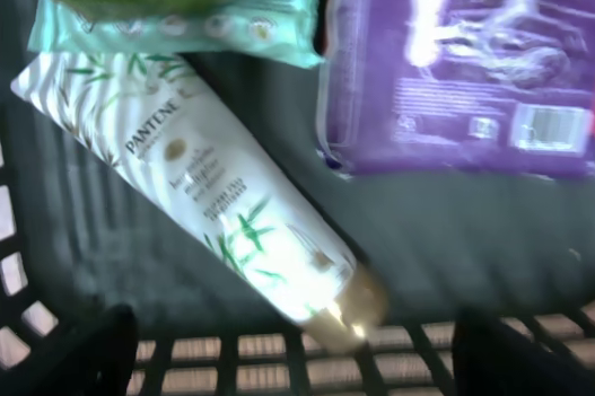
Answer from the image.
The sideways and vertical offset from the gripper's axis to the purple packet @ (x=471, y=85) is 78 mm to the right and 46 mm up.
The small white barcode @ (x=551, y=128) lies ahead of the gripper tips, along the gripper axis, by 82 mm.
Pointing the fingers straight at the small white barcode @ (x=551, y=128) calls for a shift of 113 mm to the right and 30 mm up.
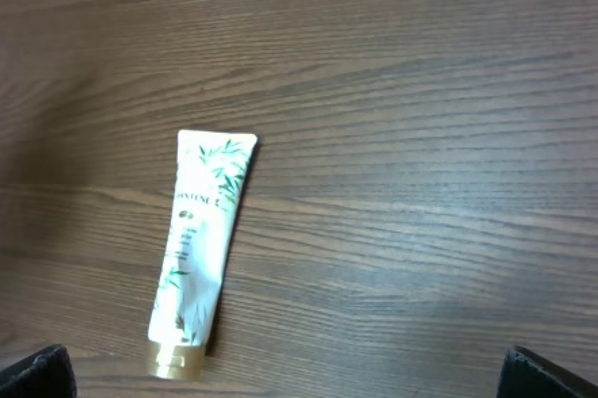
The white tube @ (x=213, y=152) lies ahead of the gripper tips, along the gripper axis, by 301 mm.
